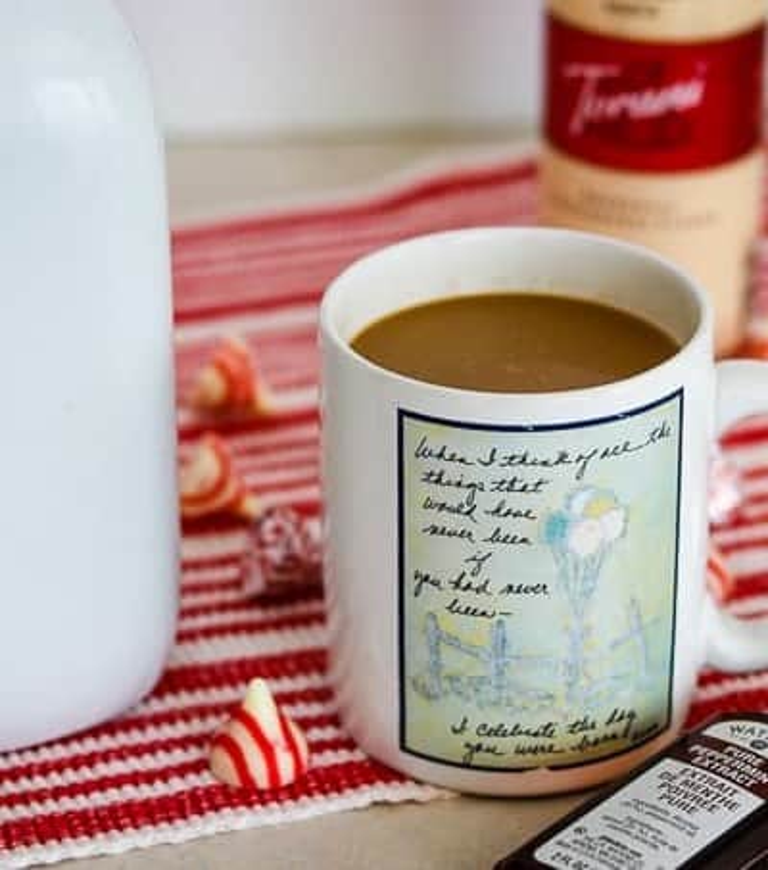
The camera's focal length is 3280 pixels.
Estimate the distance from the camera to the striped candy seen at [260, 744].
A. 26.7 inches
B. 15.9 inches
A. 26.7 inches
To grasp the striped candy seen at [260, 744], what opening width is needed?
0.9 inches.
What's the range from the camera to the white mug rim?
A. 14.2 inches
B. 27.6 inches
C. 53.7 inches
B. 27.6 inches
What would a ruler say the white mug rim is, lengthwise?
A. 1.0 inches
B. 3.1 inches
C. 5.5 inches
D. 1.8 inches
B. 3.1 inches
